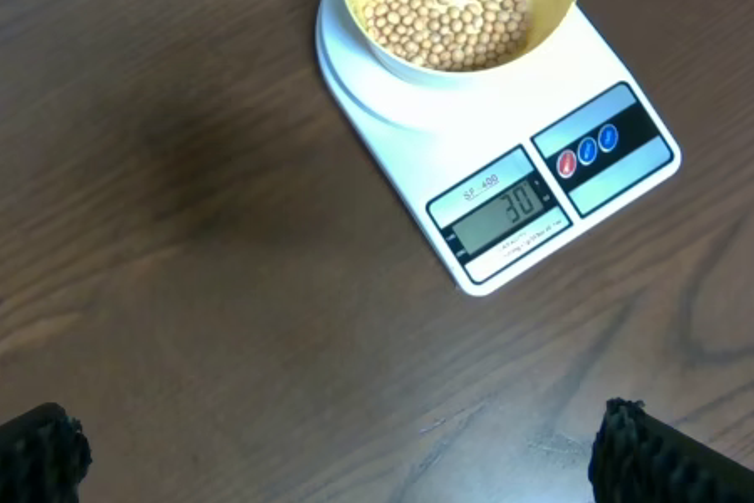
Prompt: Do we move right or left to line up with the display?
Response: Right.

Prompt: How deep is the display relative to the fingertips, in the gripper's pointing direction?
Response: 219mm more.

Prompt: How far in the gripper's pointing direction does the white scale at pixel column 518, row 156 lie beyond the fingertips?
Response: It's 233mm.

Prompt: side-to-side offset of the white scale from fingertips
Response: Looks like 101mm right.

